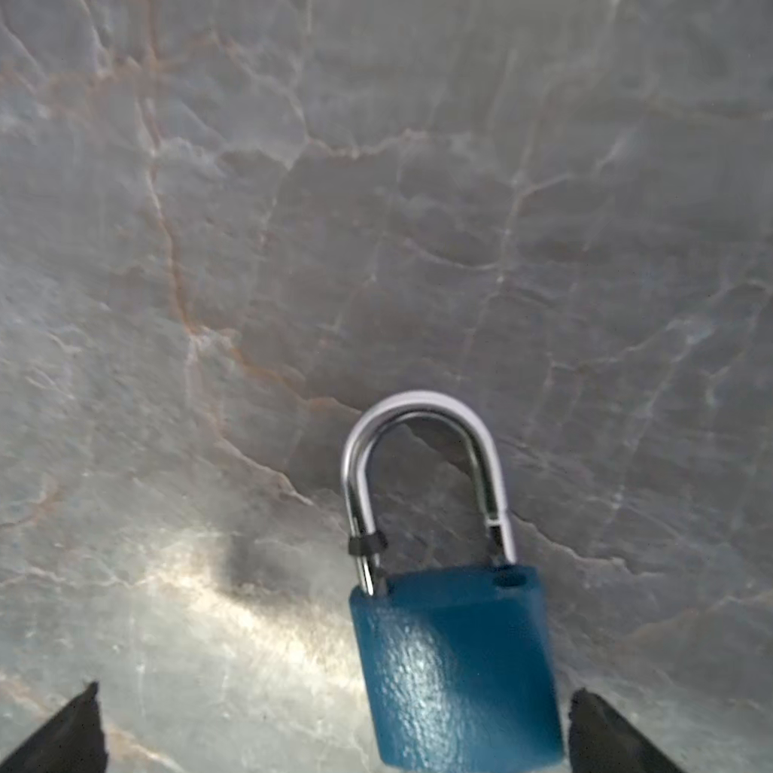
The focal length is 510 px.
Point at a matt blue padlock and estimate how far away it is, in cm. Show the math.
Position in the image: (454, 647)
Opposite edges: (350, 601), (535, 570)
Apparent size = √((535 − 350)² + (601 − 570)²) = 188 px
Physical size ≈ 3.7 cm
Depth = focal length × physical size ÷ apparent size = 510 × 3.7 ÷ 188 = 10.0 cm
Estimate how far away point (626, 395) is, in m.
0.095
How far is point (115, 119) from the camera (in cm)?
10.4
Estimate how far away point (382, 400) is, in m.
0.104
